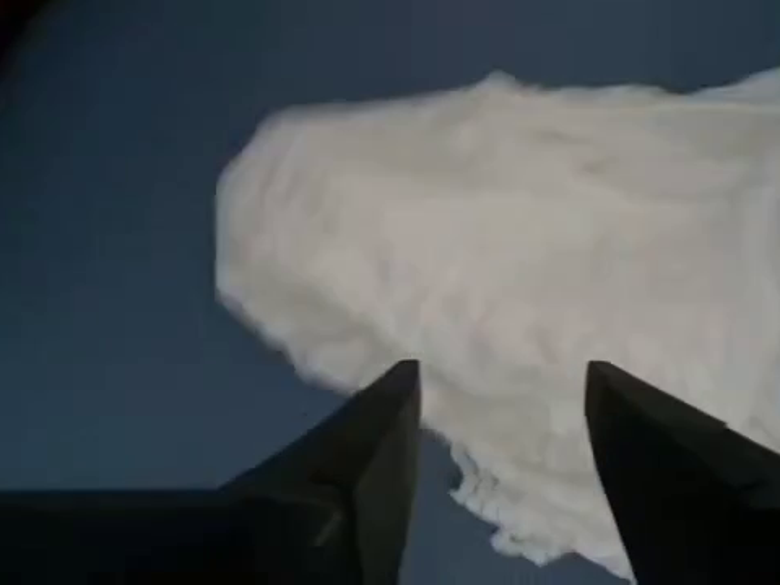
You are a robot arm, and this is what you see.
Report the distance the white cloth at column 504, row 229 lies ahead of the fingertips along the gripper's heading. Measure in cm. About 21.0 centimeters.
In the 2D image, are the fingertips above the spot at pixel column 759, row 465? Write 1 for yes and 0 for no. 1.
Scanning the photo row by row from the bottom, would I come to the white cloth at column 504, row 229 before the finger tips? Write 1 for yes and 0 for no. 0.
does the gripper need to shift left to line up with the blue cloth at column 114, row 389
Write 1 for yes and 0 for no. 1
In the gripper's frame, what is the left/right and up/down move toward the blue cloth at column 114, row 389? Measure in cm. 21.2 centimeters to the left / 9.5 centimeters down.
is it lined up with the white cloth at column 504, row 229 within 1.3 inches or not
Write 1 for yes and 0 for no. 1
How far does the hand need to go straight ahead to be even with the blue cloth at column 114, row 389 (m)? About 0.164 meters.
